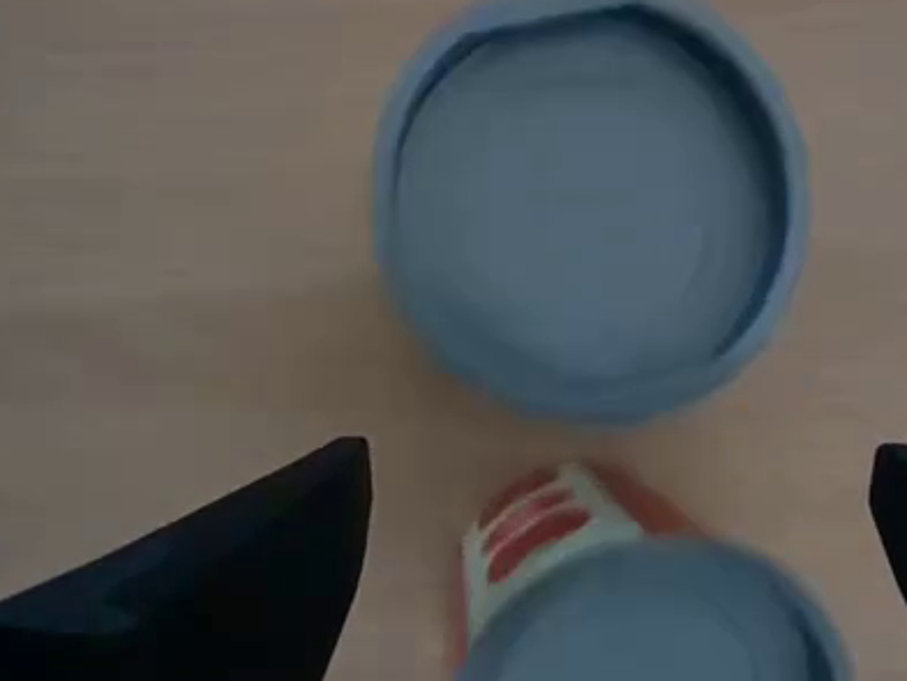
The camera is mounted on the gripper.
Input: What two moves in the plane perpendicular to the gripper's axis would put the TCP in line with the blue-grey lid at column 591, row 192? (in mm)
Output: Left: 7 millimeters, up: 39 millimeters
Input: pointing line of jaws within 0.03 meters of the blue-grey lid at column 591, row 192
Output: No
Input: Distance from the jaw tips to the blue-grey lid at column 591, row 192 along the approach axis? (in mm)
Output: About 19 millimeters
